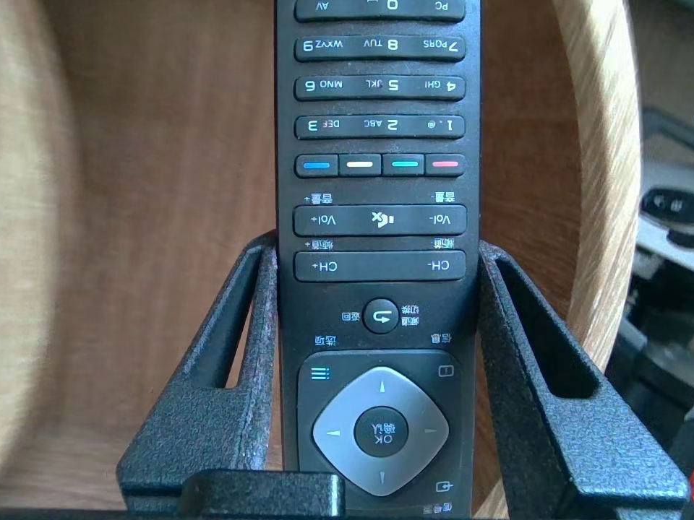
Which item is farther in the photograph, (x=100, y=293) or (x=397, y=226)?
(x=100, y=293)

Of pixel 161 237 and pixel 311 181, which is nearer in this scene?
pixel 311 181

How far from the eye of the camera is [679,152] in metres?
0.534

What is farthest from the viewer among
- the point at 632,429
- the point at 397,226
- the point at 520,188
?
the point at 520,188

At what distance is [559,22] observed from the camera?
0.489ft

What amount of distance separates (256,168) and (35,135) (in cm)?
10.6

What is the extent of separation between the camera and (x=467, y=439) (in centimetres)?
11.0

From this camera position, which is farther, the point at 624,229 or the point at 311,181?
the point at 624,229

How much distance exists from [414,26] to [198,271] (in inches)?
6.46

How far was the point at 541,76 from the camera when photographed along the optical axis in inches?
6.52

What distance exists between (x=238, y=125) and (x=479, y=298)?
153mm

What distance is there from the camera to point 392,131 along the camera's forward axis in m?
0.106

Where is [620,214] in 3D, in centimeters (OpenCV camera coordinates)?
(8.5, -1.4, 14.8)

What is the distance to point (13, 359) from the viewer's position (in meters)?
0.141

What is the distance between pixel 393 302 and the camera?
4.22 inches

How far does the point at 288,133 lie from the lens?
0.354 ft

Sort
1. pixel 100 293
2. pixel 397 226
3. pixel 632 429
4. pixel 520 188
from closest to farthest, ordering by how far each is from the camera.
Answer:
pixel 632 429 → pixel 397 226 → pixel 520 188 → pixel 100 293

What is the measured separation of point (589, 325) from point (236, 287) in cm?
11.8

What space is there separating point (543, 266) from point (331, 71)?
11.2 centimetres

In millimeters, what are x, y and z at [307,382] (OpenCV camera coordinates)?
(-9, 28, 108)

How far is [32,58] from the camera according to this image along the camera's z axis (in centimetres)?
12.4

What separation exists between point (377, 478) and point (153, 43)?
19.7 centimetres

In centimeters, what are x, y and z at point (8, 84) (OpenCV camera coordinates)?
(-9.2, -4.7, 12.5)
